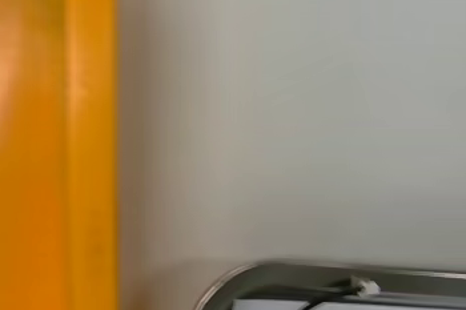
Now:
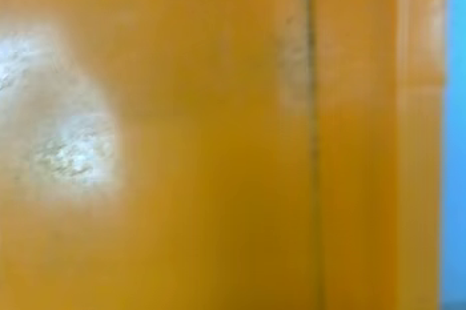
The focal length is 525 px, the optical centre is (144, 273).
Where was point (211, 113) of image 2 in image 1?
out of view
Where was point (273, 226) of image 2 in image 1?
[23, 154]
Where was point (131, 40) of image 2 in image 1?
out of view
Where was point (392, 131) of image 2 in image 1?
[67, 33]
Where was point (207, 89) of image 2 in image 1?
out of view
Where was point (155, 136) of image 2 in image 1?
out of view
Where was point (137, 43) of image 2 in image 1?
out of view
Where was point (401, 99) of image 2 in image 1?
out of view
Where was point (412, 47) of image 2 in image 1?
out of view
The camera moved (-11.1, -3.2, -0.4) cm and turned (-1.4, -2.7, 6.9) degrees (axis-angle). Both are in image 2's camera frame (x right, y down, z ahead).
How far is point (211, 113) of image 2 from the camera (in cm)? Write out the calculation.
Match in image 1: out of view, so can't triangulate
Estimated depth ≈ 23.3 cm
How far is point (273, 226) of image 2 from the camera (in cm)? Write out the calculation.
Match in image 1: (23, 154)
Lens distortion: small
With the camera's turn undone = (23, 154) rotated by (1.4, 2.7, -6.9) degrees = (34, 156)
Shift in x = 34 − 273 = -239 px
Pixels from centre = 34 − 144 = -110 px
Depth = (focal length × move right − pixels from centre × move ahead) / shift = (525 × (-11.1) − (-110) × (-0.4)) / (-239) = (-5827.5 − 44) / (-239) = -5871.5 / (-239) = 24.6 cm
